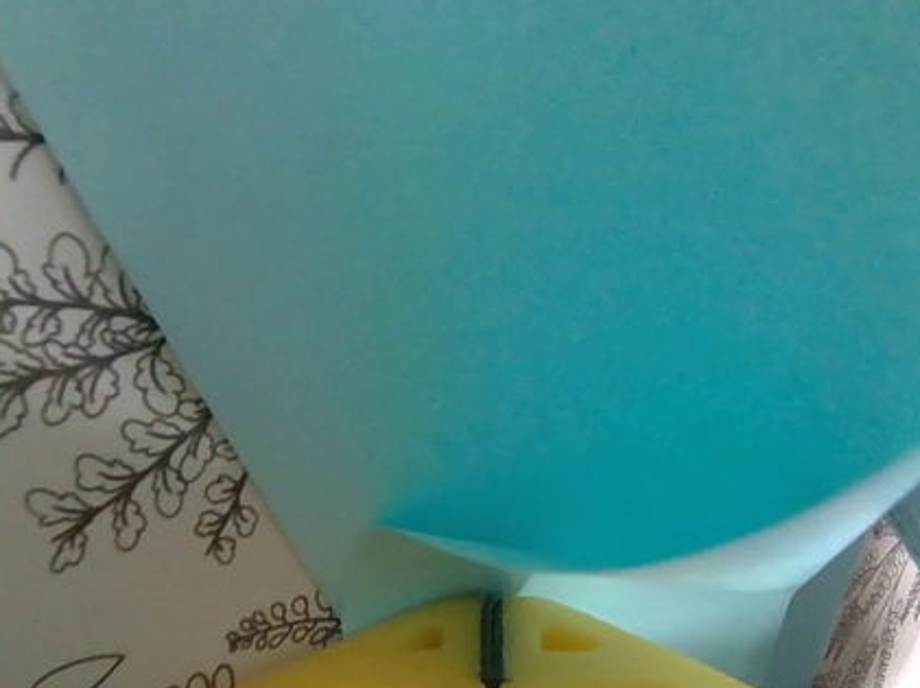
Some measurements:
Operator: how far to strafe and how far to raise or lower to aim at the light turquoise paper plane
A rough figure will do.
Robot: 1 cm right; 5 cm up
